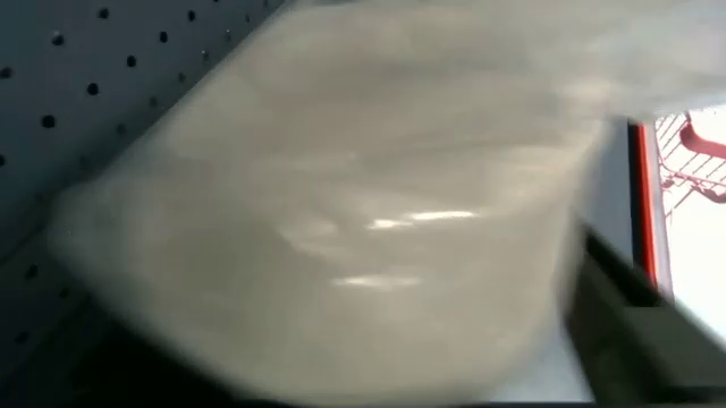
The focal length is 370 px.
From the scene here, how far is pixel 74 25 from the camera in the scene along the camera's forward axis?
177 millimetres

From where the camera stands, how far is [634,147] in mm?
257

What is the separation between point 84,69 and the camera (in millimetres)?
182

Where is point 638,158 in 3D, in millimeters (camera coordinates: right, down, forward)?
(193, -37, 252)

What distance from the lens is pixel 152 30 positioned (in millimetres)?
210

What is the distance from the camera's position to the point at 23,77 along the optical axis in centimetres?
16.0

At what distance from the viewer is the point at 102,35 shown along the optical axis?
7.37 inches

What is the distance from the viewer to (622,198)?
0.756ft

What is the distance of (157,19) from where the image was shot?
8.35 inches

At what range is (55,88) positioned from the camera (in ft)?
0.561
